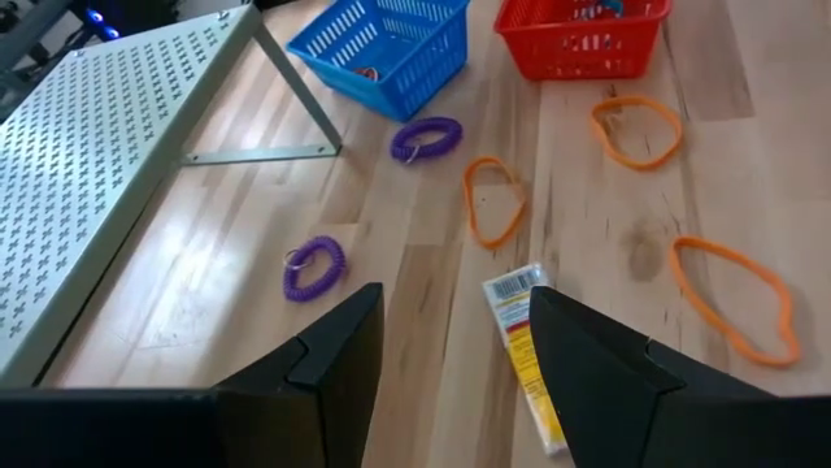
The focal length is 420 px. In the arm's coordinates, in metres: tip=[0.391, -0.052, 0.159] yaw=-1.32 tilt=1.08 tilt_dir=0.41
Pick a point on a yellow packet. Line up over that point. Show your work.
Yellow packet: at (509, 287)
Spot straight below the gripper: (517, 447)
Error right in the image ≈ 0.010 m
Error up in the image ≈ 0.079 m
Image right, in the arm's axes = (cos(yaw), sin(yaw)) = (cos(-1.32), sin(-1.32)) = (0.248, -0.969)
Image up, in the arm's axes = (-sin(yaw), cos(yaw)) = (0.969, 0.248)
Move = error right × image right + error up × image up = 0.010 × (0.248, -0.969) + 0.079 × (0.969, 0.248) = (0.079, 0.010) m
Goal = tip + move = (0.391, -0.052) + (0.079, 0.010) = (0.470, -0.042) m
Distance to move = √(0.079² + 0.010²) = 0.080 m
Lined up already (within 0.02 m)? 0.080 ≥ 0.02, so no
